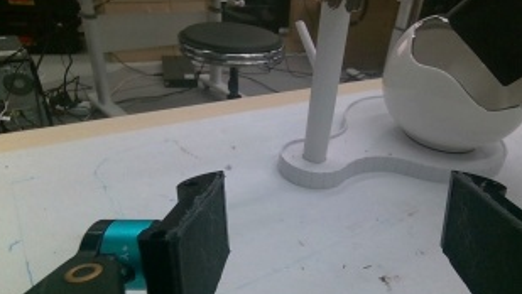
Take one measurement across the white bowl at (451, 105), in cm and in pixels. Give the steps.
Actual size ~ 12.5 cm
Opposite edges: (388, 55), (514, 129)
Apparent size = sqrt((514 - 388)**2 + (129 - 55)**2) = 146 px
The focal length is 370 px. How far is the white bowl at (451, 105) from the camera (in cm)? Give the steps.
Distance from the camera = focal length * actual size / apparent size = 370 * 12.5 / 146 = 31.7 cm
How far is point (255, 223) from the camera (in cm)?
24.8
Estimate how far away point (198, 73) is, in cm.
197.7
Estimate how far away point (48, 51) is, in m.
2.09
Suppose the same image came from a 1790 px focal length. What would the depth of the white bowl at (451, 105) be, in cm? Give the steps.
Distance from the camera = focal length * actual size / apparent size = 1790 * 12.5 / 146 = 153.3 cm
